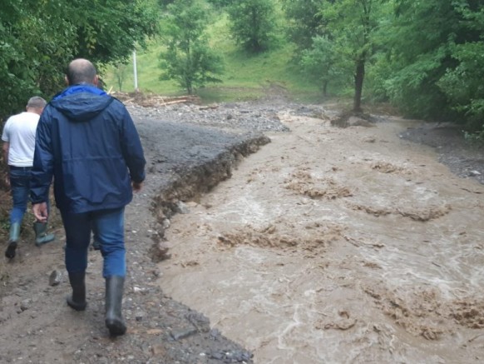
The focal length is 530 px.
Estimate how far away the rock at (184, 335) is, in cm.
435.2
